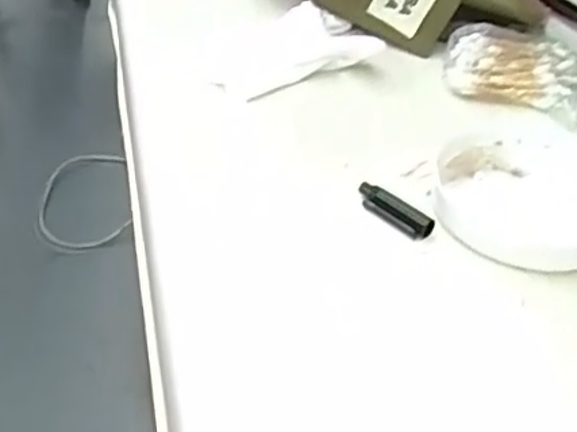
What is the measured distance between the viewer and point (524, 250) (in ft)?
1.372

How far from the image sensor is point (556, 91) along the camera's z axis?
530 mm

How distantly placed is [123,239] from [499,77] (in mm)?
1060

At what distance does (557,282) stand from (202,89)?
275mm

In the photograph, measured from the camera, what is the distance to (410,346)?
437 mm

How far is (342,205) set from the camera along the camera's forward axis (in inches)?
18.13

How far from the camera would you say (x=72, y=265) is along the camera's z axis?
1.517 meters

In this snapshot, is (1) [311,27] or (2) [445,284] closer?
(2) [445,284]

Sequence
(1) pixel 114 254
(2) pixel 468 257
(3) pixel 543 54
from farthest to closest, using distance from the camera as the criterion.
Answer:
(1) pixel 114 254
(3) pixel 543 54
(2) pixel 468 257

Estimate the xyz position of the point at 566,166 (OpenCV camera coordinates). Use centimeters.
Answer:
(16.6, -2.9, 46.6)

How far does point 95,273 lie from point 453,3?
43.15 inches

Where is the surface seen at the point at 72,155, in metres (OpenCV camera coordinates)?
(-0.470, -0.131, 1.701)

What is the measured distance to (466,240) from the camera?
430 mm

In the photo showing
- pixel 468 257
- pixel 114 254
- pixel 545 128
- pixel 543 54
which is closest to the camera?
pixel 468 257

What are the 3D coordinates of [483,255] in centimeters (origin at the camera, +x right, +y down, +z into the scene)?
(10.5, 2.1, 42.1)

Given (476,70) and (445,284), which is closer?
(445,284)

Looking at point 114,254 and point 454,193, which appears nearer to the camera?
point 454,193

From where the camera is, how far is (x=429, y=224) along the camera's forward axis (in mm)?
425

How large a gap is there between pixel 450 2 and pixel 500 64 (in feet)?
0.229

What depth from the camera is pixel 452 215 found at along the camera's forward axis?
442 mm

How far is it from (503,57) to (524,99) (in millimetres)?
39

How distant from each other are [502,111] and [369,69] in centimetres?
10.3

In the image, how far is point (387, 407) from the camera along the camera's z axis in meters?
0.434
